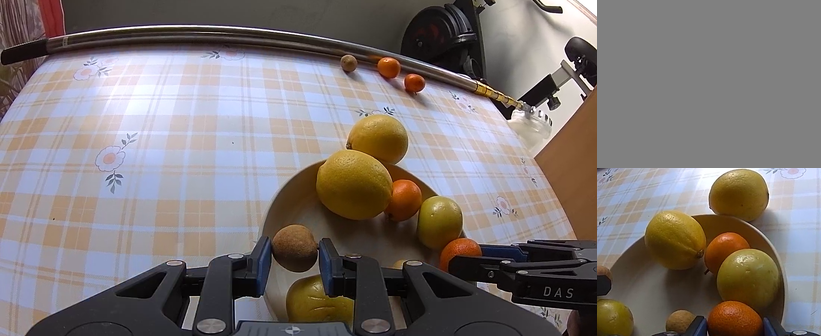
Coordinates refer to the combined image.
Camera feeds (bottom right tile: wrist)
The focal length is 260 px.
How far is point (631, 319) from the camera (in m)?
0.223
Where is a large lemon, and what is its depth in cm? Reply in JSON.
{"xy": [675, 240], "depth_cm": 21.9}
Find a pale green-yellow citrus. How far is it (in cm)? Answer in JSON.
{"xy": [747, 275], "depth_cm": 18.0}
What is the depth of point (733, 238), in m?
0.219
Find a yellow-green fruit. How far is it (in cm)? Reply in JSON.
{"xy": [609, 319], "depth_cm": 20.3}
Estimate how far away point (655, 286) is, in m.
0.259
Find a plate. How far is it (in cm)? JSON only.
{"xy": [775, 308], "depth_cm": 18.4}
